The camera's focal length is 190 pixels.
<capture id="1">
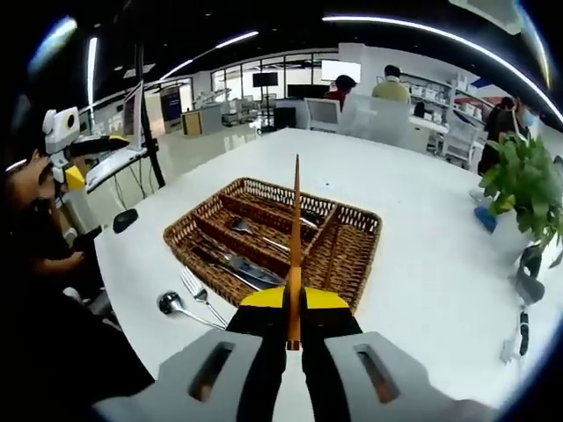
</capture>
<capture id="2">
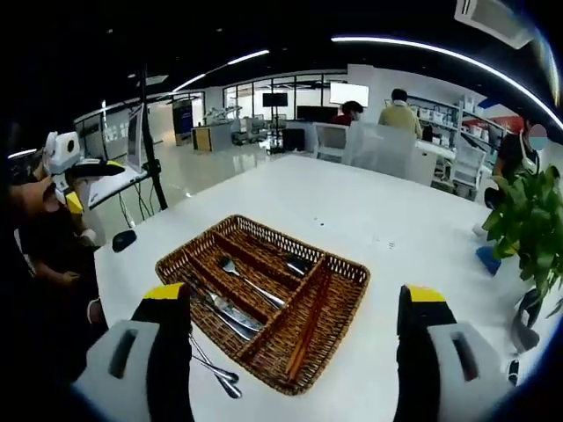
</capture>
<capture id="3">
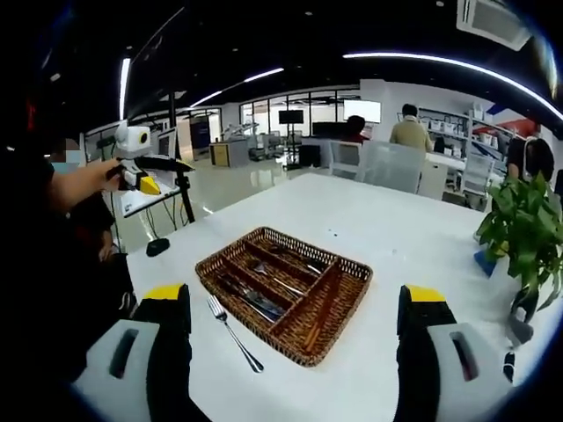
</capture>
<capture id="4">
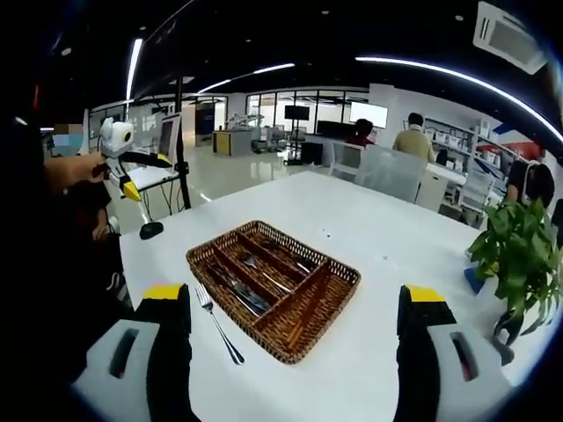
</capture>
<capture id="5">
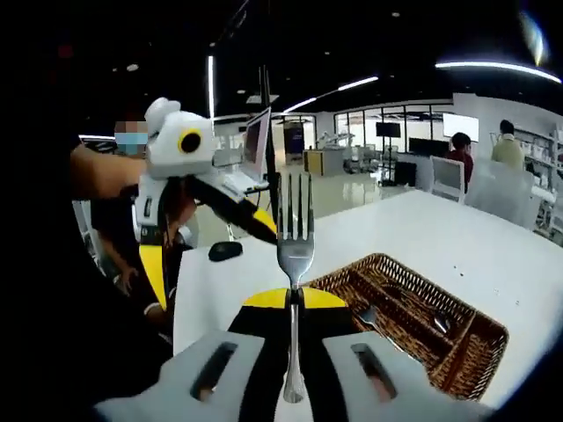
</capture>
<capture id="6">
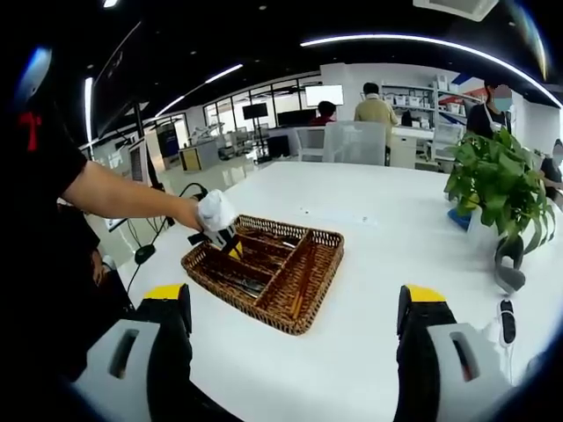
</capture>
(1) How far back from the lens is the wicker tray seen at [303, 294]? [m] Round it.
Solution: ~0.3 m.
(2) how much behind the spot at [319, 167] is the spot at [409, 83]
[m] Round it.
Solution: ~2.4 m.
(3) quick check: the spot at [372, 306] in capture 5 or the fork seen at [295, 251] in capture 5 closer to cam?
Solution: The fork seen at [295, 251] in capture 5.
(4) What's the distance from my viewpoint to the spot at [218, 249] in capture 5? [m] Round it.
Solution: ~0.5 m.
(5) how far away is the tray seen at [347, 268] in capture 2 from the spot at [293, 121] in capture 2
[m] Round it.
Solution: ~4.7 m.
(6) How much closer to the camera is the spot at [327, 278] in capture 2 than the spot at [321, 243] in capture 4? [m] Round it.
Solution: 0.2 m.
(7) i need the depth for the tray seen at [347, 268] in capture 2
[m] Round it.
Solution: ~0.3 m.
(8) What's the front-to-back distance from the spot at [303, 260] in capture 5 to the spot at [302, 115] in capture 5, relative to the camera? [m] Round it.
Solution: ~5.4 m.
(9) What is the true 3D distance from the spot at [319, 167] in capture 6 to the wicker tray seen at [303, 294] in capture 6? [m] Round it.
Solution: ~0.9 m.
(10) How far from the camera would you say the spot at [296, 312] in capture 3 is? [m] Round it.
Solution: ~0.3 m.
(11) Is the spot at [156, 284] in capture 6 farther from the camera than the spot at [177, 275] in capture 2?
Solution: Yes.
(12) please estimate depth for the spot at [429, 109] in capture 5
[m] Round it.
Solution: ~3.8 m.
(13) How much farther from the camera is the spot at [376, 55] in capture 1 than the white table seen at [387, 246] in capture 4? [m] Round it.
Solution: 2.8 m.
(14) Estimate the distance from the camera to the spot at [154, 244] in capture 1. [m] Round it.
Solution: ~0.3 m.
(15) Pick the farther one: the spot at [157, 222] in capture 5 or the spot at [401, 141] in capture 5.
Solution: The spot at [401, 141] in capture 5.
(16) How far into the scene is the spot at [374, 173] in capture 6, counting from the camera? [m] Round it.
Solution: ~0.9 m.
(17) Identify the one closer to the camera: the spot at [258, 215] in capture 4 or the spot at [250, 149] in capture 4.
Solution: The spot at [258, 215] in capture 4.
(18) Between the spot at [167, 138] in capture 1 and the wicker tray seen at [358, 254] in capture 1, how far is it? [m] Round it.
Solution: ~6.4 m.
